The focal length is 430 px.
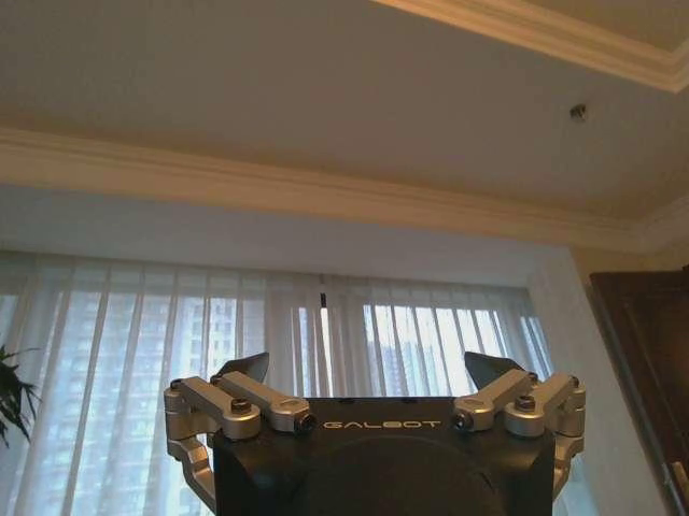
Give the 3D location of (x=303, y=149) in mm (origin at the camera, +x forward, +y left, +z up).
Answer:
(1974, 203, 522)

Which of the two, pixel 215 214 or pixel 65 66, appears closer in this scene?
pixel 65 66

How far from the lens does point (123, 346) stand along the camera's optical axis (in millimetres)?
2342

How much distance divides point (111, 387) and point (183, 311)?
1.817 ft

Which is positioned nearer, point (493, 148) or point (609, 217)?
point (493, 148)

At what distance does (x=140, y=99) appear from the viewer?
1640mm

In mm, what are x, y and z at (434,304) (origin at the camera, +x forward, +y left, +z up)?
(3222, -666, -325)

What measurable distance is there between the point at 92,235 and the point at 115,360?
2.286 feet

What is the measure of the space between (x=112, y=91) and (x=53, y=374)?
4.922ft

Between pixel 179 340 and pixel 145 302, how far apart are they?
304 mm

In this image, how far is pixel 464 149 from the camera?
205.2cm

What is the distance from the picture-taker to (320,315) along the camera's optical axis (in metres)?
2.86

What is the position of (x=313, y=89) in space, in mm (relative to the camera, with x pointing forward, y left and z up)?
(1662, 129, 677)

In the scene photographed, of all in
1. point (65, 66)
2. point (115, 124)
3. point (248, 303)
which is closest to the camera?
point (65, 66)

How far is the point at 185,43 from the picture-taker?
1.44 meters

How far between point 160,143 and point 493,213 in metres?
1.79

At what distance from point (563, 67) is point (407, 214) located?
0.95 metres

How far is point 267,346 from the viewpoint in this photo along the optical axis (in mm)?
2565

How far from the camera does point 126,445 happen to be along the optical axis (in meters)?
2.13

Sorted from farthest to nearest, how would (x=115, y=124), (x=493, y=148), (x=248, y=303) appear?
1. (x=248, y=303)
2. (x=493, y=148)
3. (x=115, y=124)

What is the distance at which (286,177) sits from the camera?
2.08 m

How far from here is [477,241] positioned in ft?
8.00

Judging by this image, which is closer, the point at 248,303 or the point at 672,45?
the point at 672,45
